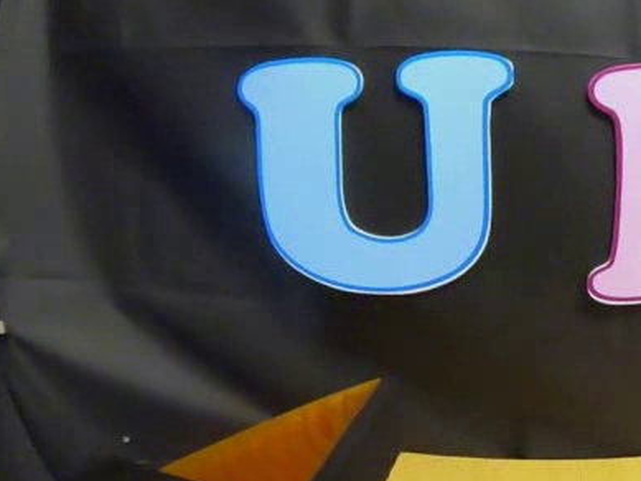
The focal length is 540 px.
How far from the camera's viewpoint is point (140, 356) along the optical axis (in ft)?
2.607

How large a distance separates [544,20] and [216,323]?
2.071 feet

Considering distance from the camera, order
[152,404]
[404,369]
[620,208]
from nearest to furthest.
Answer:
[620,208] → [404,369] → [152,404]

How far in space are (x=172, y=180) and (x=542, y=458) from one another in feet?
2.286

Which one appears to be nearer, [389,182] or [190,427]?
[389,182]

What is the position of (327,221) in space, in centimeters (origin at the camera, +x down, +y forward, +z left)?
(-2.5, 64.0, -0.8)

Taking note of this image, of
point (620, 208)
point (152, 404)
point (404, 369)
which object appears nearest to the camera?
point (620, 208)

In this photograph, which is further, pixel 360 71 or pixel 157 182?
pixel 157 182

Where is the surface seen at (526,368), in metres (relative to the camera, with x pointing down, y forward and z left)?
(0.194, 0.628, -0.249)

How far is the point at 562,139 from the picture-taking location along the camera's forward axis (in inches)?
20.60

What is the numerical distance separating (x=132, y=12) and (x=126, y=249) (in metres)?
0.384

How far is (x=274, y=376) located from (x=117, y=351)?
25.8 centimetres

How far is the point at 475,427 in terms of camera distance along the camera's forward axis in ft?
2.318

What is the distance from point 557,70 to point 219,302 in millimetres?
565

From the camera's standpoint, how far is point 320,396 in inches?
29.98

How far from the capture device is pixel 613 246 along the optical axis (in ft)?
1.742

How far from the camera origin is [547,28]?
0.502 m

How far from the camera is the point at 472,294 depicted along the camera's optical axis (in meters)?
0.615

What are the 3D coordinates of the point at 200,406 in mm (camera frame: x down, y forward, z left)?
(300, 812, 215)

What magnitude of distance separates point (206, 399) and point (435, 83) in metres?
0.637

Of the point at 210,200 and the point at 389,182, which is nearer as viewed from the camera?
the point at 389,182

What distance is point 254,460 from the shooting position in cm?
11.9

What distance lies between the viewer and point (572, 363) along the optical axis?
60.2 centimetres
